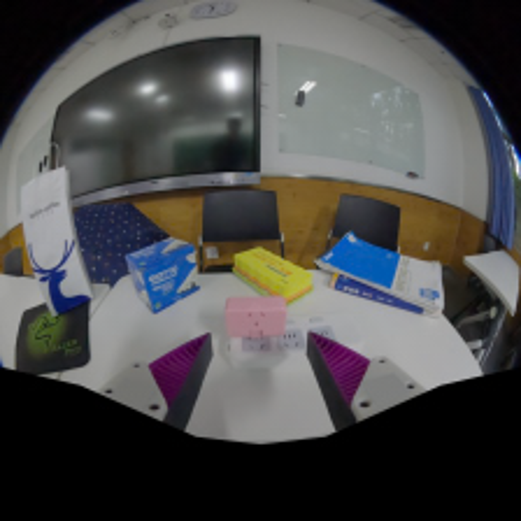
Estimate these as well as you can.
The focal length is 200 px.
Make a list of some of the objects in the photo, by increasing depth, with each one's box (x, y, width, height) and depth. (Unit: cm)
1. pink box: [226, 295, 60, 42], 21.1 cm
2. blue box: [126, 237, 72, 77], 30.6 cm
3. yellow box: [235, 247, 77, 55], 36.2 cm
4. blue and white book: [330, 274, 98, 40], 38.6 cm
5. blue and white book: [316, 233, 128, 83], 40.5 cm
6. black chair: [328, 195, 72, 56], 110.0 cm
7. black chair: [200, 191, 84, 81], 111.2 cm

